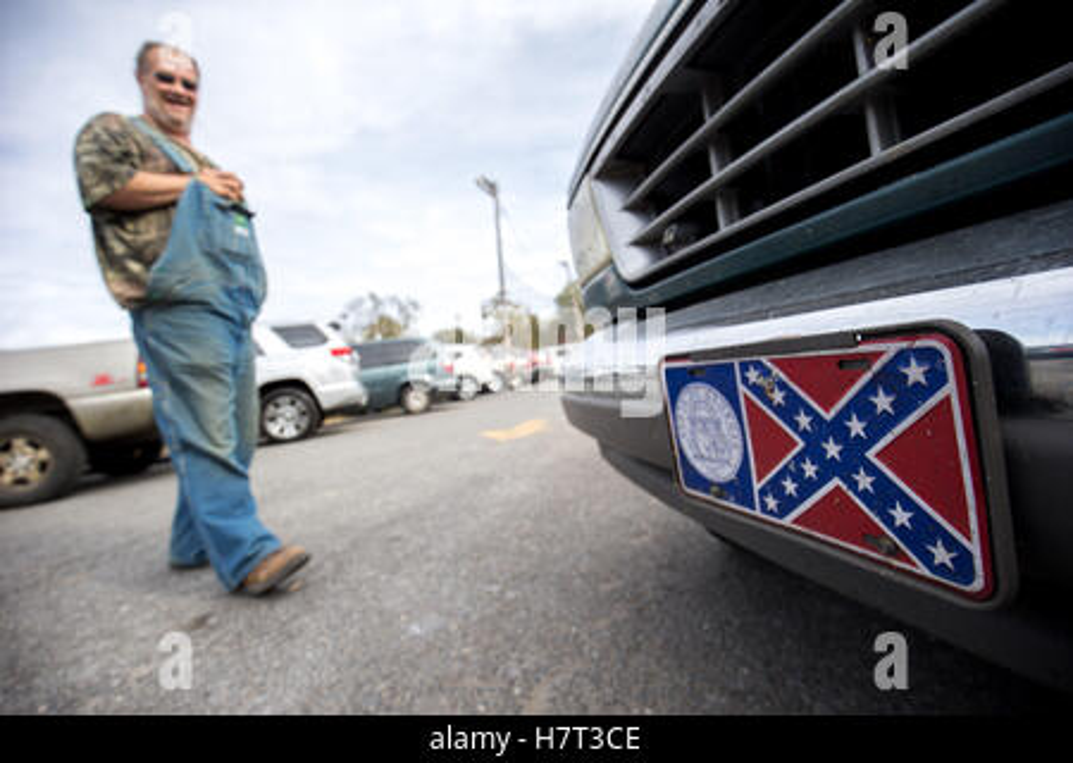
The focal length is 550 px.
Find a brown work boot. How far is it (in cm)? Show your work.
Pixel: (275, 571)
Edge pixels: (242, 590), (304, 549)
Span in pixels = √((304 - 242)² + (590 - 549)²) = 74 px
Real span ≈ 25.0 cm
Depth = focal length · real span / span in pixels = 550 · 25.0 / 74 = 185.8 cm
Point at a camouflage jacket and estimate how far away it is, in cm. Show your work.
Pixel: (115, 227)
Edge pixels: (113, 115), (134, 306)
Span in pixels = √((134 - 113)² + (306 - 115)²) = 192 px
Real span ≈ 64.2 cm
Depth = focal length · real span / span in pixels = 550 · 64.2 / 192 = 183.9 cm
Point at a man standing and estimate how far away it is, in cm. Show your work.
Pixel: (189, 311)
Edge pixels: (141, 48), (246, 592)
Span in pixels = √((246 - 141)² + (592 - 48)²) = 554 px
Real span ≈ 187.7 cm
Depth = focal length · real span / span in pixels = 550 · 187.7 / 554 = 186.3 cm
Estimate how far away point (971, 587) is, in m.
0.767
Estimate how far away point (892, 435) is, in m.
0.813
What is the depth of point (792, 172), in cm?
115.8
